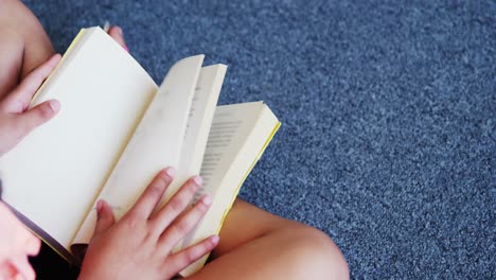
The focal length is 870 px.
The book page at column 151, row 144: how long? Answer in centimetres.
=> 18.8 centimetres
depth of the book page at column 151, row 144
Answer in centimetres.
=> 71.0 centimetres
